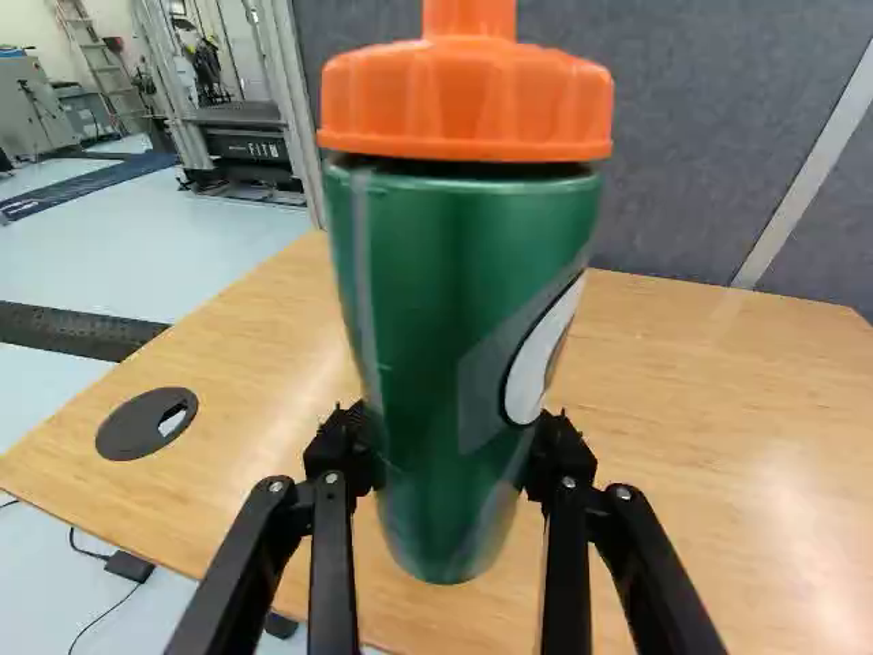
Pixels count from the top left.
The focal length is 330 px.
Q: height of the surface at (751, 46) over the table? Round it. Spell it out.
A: Thirty-four centimetres
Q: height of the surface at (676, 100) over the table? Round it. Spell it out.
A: Twenty-seven centimetres
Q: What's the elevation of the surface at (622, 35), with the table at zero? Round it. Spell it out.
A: Thirty-three centimetres
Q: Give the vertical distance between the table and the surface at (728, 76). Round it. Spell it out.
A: Thirty centimetres
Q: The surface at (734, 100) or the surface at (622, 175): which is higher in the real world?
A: The surface at (734, 100)
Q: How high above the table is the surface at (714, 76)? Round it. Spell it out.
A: Thirty centimetres
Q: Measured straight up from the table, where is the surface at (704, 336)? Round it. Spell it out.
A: Zero centimetres
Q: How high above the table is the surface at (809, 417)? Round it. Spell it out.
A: Zero centimetres
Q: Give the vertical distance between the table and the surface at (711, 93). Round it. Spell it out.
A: Twenty-eight centimetres
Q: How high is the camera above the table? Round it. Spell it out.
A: Thirty centimetres
